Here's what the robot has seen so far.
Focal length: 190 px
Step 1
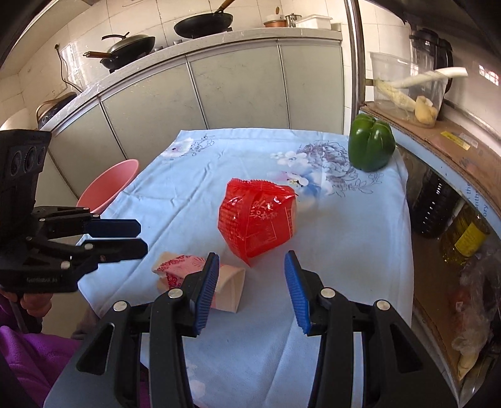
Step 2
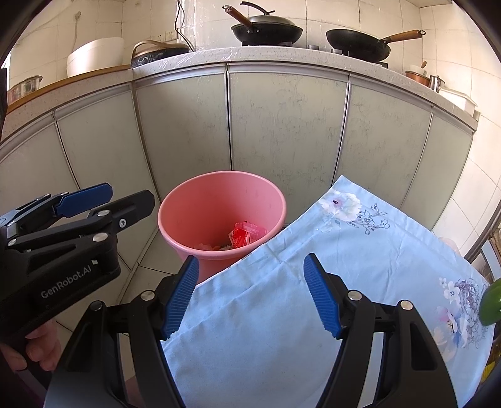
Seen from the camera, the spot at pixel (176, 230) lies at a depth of 0.37m.
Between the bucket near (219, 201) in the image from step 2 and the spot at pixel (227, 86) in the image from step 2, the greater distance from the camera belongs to the spot at pixel (227, 86) in the image from step 2.
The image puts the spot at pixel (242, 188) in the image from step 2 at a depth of 0.42m.
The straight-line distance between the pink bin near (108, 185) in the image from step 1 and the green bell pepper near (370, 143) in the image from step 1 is 0.67m.
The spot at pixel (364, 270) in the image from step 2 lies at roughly 0.24m from the camera.
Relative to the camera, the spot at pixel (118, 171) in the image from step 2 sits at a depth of 0.59m.
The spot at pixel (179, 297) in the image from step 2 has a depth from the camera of 0.08m.
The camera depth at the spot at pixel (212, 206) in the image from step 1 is 0.28m.
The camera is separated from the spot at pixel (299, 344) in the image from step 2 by 0.17m.
